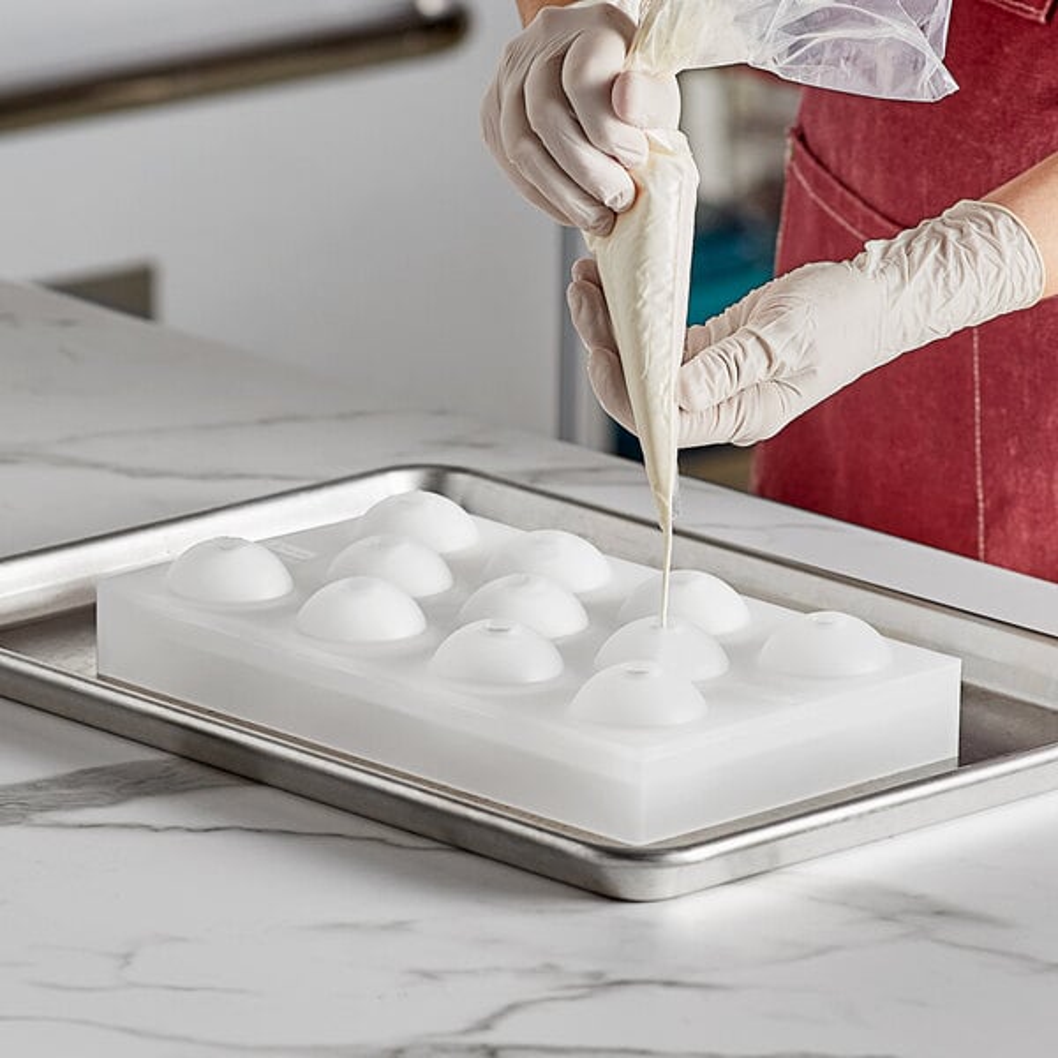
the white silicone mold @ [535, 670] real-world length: 0.34 m
